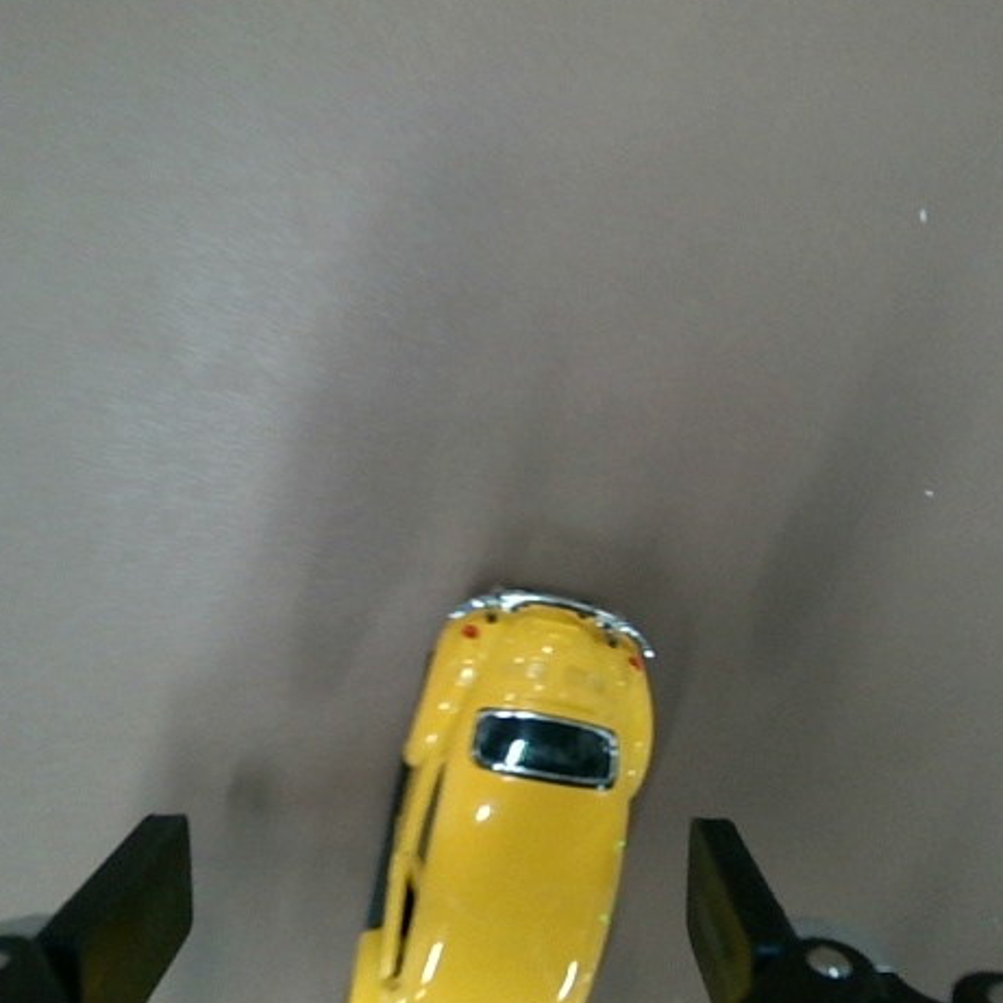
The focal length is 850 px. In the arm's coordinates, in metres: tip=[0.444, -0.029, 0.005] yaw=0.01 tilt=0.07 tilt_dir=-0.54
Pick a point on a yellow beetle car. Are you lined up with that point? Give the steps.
Yellow beetle car: pixel (525, 753)
Where the gripper would land: (443, 837)
Gap right in the image ≈ 0.015 m
Gap up in the image ≈ 0.025 m
Image right, in the arm's axes = (cos(yaw), sin(yaw)) = (cos(0.01), sin(0.01)) = (1.000, 0.010)
Image up, in the arm's axes = (-sin(yaw), cos(yaw)) = (-0.010, 1.000)
Move = gap right · image right + gap up · image up = 0.015 · (1.000, 0.010) + 0.025 · (-0.010, 1.000) = (0.015, 0.025) m
New position = tip + move = (0.444, -0.029) + (0.015, 0.025) = (0.459, -0.004) m
Length of the move = √(0.015² + 0.025²) = 0.029 m
Lined up (within 0.02 m)? 0.029 ≥ 0.02, so no
